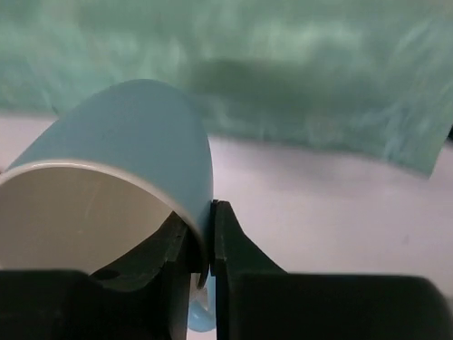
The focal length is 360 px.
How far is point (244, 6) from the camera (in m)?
0.243
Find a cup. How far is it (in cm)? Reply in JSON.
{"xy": [123, 161], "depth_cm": 11.0}
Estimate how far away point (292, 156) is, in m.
0.291
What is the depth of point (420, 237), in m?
0.305
